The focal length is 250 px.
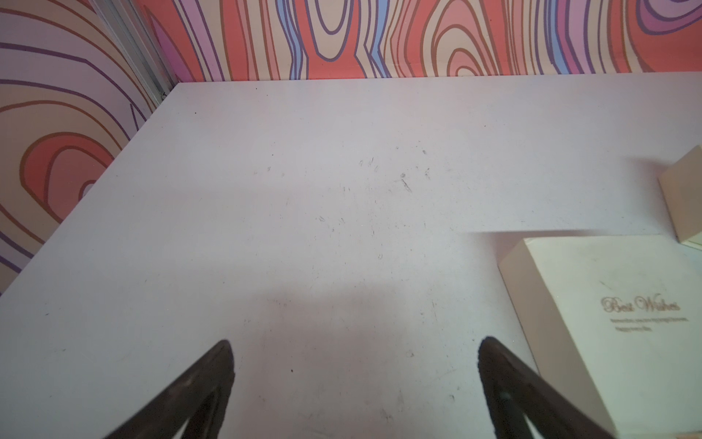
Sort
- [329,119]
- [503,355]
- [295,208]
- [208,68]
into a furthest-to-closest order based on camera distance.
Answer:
[208,68] > [329,119] > [295,208] > [503,355]

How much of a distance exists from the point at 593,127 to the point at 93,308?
1.650 ft

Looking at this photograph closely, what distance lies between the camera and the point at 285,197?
0.23m

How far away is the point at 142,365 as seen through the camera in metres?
0.15

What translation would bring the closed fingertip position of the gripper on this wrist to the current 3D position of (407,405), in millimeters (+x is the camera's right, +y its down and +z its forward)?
(31, 48, 40)

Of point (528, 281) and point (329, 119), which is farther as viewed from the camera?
point (329, 119)

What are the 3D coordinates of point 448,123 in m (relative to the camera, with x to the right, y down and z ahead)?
(0.116, -0.104, 0.296)

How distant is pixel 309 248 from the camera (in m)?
0.20

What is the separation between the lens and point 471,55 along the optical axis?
37.8cm

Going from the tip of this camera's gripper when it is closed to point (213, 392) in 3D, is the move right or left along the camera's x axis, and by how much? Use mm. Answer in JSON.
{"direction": "left", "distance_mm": 48}

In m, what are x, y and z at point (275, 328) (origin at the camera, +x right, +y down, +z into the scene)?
(-0.050, 0.069, 0.160)

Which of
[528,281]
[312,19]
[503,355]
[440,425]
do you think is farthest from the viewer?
[312,19]

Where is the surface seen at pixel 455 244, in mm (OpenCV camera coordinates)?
(82, 22, 196)

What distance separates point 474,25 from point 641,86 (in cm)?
24.5

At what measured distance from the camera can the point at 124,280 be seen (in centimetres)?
18.2

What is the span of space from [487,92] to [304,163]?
0.898 feet

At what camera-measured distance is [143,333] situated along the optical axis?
0.16m

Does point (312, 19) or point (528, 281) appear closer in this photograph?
point (528, 281)

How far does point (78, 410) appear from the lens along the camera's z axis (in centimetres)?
13.6

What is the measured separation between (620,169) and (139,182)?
0.48 meters

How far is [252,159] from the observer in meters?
0.26

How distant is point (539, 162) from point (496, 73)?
21.9cm

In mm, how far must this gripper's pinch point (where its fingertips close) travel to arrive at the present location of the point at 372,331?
67

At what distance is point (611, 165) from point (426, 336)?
26.4cm

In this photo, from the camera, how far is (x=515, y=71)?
39.2cm

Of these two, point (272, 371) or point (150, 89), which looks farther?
point (150, 89)

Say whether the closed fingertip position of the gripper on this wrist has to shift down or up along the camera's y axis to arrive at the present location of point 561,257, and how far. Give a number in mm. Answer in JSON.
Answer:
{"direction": "up", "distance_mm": 26}
